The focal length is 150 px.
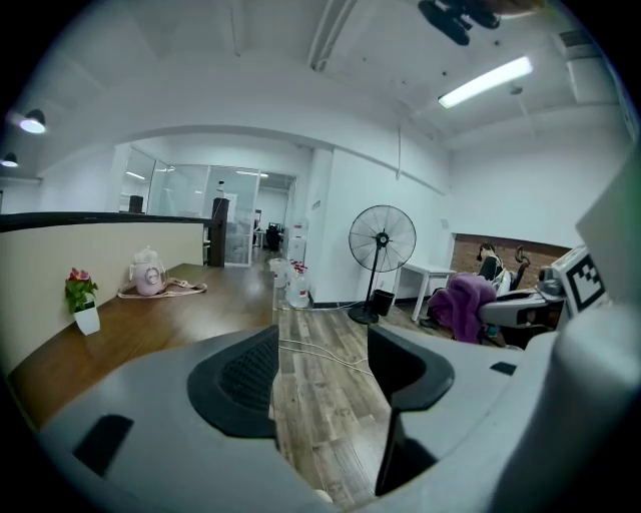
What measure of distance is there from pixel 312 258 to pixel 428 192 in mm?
2355

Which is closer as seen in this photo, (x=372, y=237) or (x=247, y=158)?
(x=372, y=237)

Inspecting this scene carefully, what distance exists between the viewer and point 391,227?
166.1 cm

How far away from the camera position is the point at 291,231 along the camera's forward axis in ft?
9.72

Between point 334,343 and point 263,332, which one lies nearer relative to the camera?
point 263,332

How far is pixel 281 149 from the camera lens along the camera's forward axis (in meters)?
3.25

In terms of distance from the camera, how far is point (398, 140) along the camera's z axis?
76.52 inches

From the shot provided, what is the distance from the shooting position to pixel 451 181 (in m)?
2.46

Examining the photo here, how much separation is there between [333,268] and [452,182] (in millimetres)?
3124

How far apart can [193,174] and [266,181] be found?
1.98 m

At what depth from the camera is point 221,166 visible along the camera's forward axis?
2995 mm

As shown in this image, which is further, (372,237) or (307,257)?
(307,257)

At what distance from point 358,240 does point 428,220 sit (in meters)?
1.66

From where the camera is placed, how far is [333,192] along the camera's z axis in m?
1.82

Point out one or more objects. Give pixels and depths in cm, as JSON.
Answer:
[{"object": "standing fan", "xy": [382, 240], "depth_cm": 167.3}]

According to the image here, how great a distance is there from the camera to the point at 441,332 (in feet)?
5.28

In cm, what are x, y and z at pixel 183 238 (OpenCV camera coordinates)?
(-87.3, -9.3, 73.6)

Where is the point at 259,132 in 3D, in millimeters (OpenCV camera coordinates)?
(-796, -1506, 1487)
